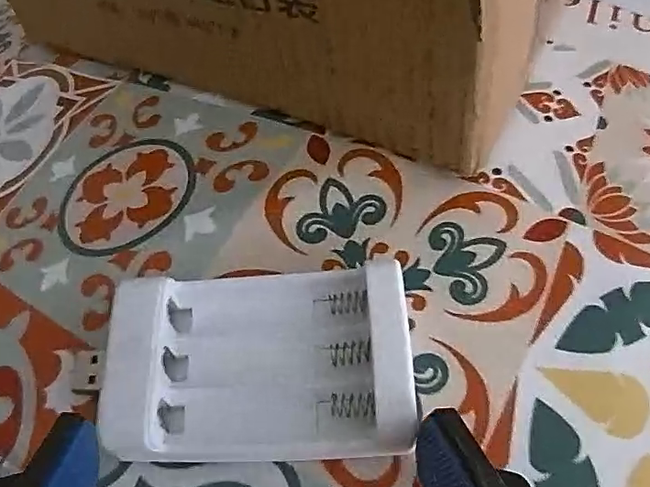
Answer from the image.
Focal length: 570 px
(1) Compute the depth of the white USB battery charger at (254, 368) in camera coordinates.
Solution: about 137 mm
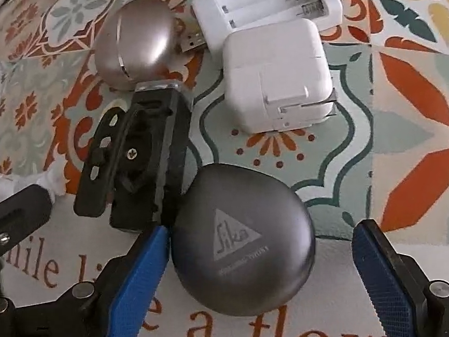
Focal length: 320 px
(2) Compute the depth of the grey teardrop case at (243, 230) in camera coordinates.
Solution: about 102 mm
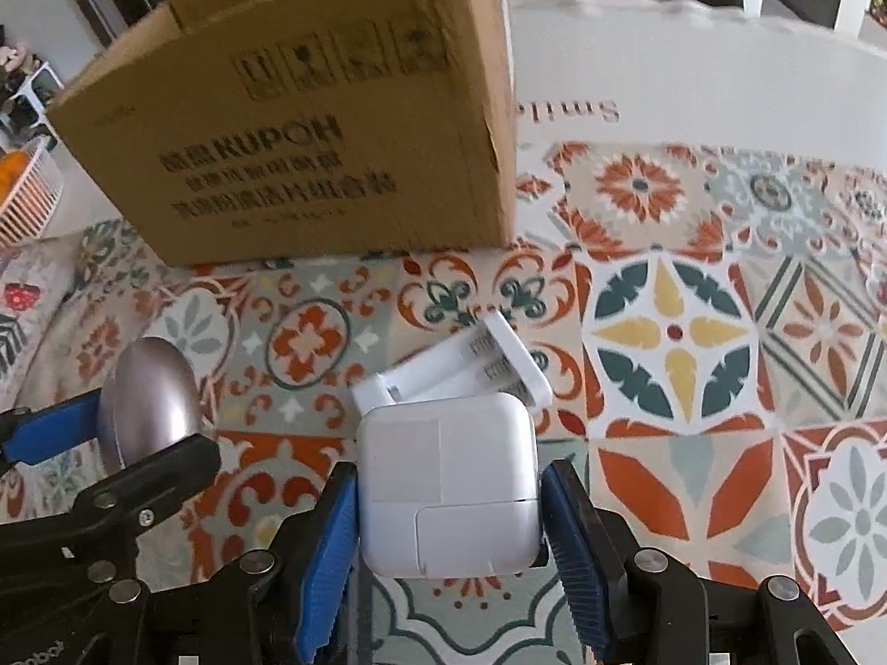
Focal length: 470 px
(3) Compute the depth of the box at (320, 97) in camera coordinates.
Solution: about 154 mm
